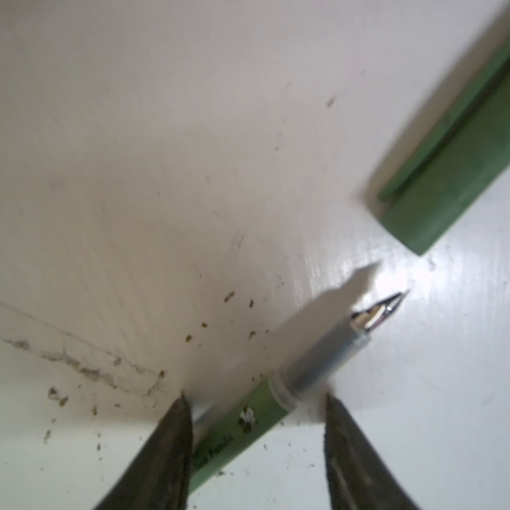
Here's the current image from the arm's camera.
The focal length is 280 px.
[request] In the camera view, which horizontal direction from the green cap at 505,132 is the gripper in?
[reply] Left
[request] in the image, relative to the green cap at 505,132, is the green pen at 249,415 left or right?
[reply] Left
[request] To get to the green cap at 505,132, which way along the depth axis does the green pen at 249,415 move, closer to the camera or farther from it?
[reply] Closer
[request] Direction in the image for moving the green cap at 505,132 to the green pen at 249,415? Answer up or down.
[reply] Down
